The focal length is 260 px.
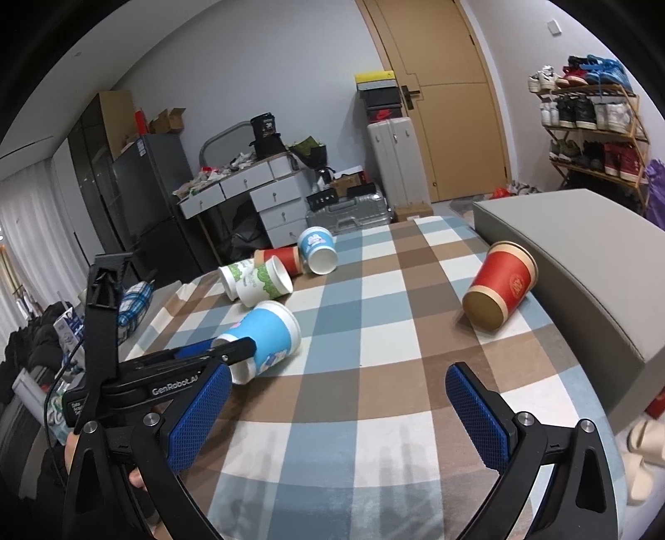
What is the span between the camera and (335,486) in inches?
6.01

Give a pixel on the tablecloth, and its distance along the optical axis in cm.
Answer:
[373, 332], 29.5 cm

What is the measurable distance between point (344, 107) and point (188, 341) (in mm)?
1945

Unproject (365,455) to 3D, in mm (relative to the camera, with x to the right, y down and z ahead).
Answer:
(20, 131, 171)

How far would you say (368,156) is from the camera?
5.978 ft

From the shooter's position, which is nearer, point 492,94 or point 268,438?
point 268,438

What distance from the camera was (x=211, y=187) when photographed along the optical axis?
1.547 m

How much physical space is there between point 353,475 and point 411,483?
0.149 feet

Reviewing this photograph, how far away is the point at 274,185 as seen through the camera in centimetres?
156.6

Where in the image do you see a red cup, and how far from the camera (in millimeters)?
(498,287), 214 millimeters

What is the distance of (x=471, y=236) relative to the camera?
42.6cm

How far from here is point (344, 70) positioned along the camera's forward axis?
1438mm

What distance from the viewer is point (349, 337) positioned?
30.1 centimetres

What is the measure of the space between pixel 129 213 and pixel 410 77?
8.478 feet

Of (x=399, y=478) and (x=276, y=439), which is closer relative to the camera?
(x=399, y=478)

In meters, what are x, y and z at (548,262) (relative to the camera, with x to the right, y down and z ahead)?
(0.241, -0.030, 0.224)

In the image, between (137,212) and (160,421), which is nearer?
(160,421)

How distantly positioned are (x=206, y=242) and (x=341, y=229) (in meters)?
1.270

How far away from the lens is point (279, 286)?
40.0cm
